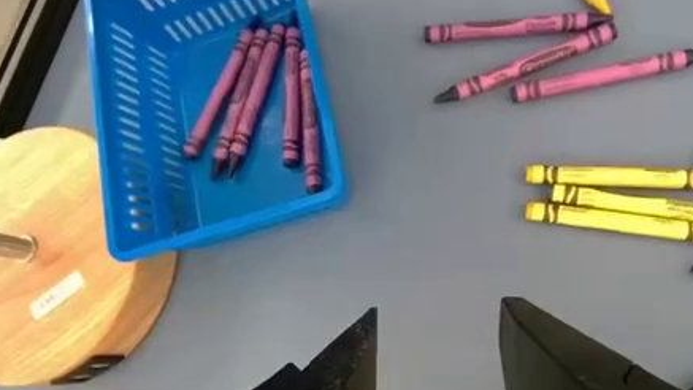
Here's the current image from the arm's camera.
Point [245, 137] and point [589, 349] differ in depth, and the closer of them is point [589, 349].
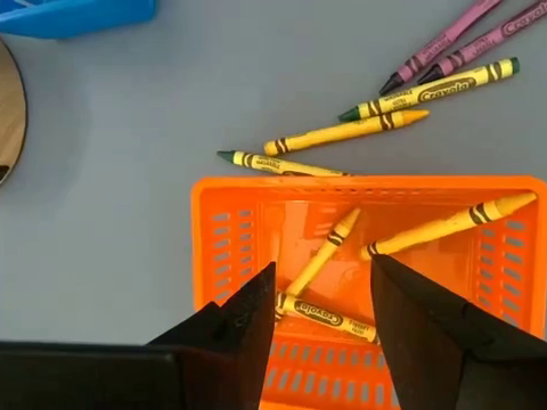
Point [198, 50] and point [472, 204] differ in depth, and the closer of them is point [472, 204].
